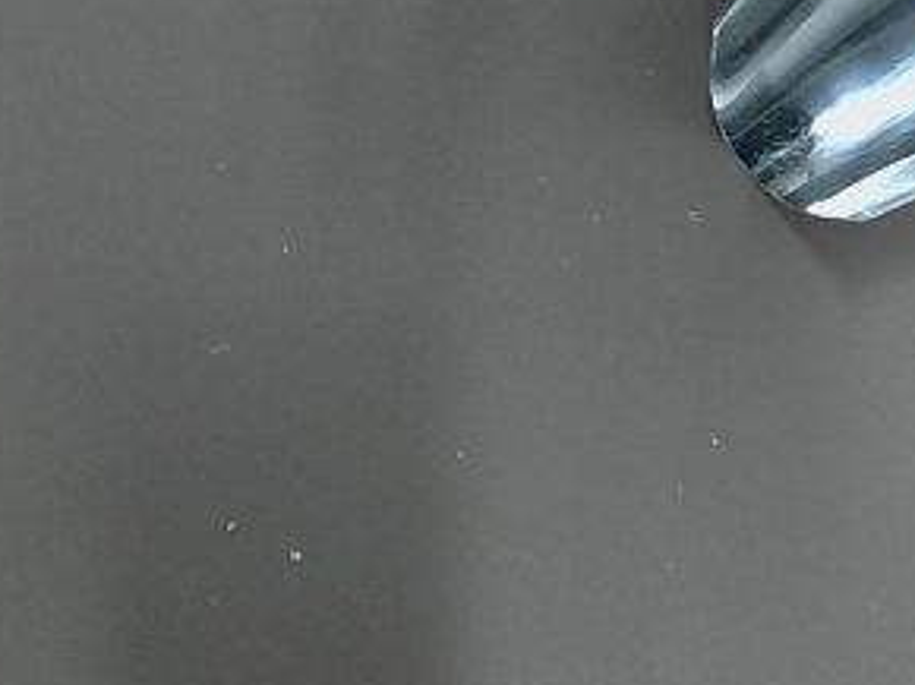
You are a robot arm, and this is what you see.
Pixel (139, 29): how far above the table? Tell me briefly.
It's 0.0 in up.
